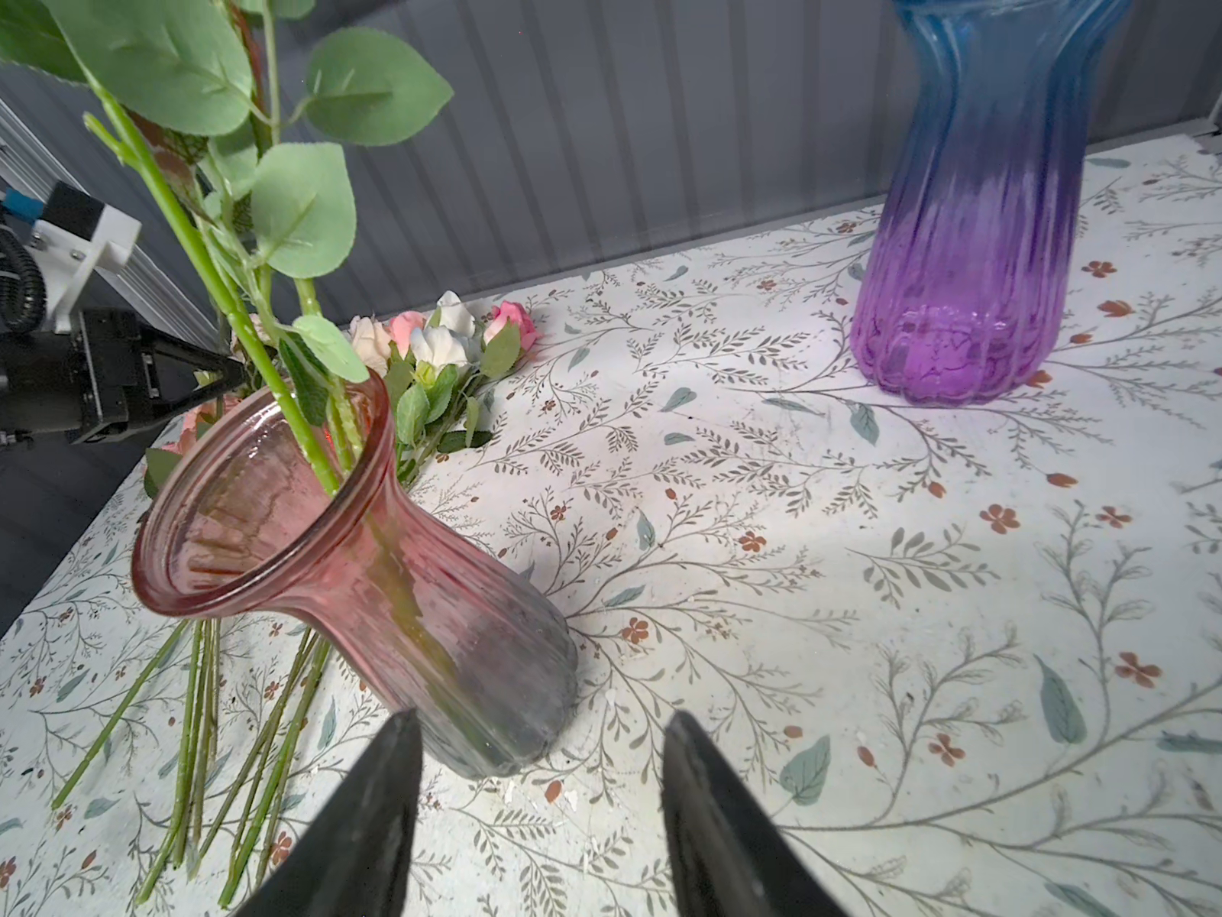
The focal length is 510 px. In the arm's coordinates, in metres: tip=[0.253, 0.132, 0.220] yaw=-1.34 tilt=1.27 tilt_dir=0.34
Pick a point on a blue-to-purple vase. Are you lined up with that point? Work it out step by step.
Blue-to-purple vase: at (971, 238)
Going straight down, the gripper lands at: (697, 891)
Gap right in the picture: about 0.208 m
Gap up in the picture: about 0.225 m
Picture right, in the arm's axes = (cos(yaw), sin(yaw)) = (cos(-1.34), sin(-1.34)) = (0.229, -0.973)
Picture up, in the arm's axes = (-sin(yaw), cos(yaw)) = (0.973, 0.229)
Move = gap right * picture right + gap up * picture up = 0.208 * (0.229, -0.973) + 0.225 * (0.973, 0.229) = (0.267, -0.151) m
New position = tip + move = (0.253, 0.132) + (0.267, -0.151) = (0.520, -0.019) m
Distance to move = sqrt(0.267^2 + (-0.151)^2) = 0.307 m
Lined up (within 0.02 m)? 0.307 >= 0.02, so no
